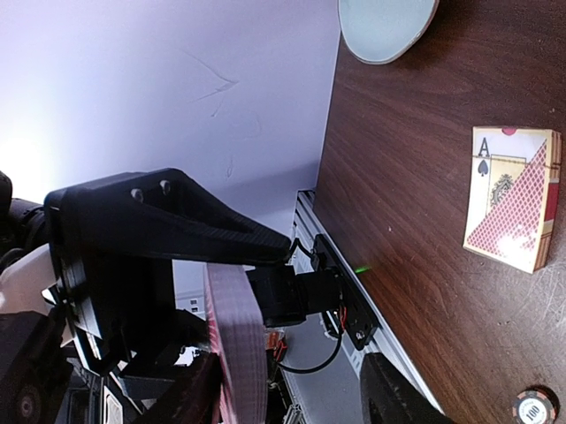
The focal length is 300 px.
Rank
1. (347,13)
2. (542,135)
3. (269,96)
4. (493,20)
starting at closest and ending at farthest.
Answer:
(542,135) < (493,20) < (347,13) < (269,96)

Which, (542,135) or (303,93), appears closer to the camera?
(542,135)

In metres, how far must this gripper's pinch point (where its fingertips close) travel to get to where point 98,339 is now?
0.093

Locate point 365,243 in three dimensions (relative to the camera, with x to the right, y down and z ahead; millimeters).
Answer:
(101, 43, 378)

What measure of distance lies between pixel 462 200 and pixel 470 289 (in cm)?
7.6

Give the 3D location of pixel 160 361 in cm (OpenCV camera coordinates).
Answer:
(-6.4, 7.6, 12.8)

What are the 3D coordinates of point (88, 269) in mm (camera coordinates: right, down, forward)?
(-80, 24, 101)

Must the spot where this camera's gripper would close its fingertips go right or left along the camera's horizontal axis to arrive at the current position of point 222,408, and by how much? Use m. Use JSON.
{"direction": "left", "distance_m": 0.023}

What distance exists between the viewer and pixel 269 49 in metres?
0.422

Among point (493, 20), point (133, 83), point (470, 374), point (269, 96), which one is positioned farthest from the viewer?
point (269, 96)

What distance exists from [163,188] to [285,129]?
404 mm

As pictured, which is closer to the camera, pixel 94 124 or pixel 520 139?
pixel 520 139

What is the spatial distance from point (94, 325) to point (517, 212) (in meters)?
0.243

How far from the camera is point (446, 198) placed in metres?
0.241

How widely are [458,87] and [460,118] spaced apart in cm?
2.7

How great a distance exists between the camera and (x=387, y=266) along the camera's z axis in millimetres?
333

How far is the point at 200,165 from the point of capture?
0.514 meters

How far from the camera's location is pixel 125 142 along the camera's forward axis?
450 mm

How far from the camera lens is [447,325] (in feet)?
0.785

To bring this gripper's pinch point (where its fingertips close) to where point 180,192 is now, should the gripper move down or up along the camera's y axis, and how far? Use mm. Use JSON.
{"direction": "up", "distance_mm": 63}

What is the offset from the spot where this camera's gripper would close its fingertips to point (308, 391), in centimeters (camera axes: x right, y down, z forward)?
(4.7, 37.0, 51.9)

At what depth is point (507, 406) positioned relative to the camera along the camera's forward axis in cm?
16.1

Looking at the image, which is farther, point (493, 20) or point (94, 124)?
point (94, 124)

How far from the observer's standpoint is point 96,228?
9.8 centimetres

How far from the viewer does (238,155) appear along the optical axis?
0.520 m

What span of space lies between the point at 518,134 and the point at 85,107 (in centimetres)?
54.8

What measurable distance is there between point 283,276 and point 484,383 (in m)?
0.274
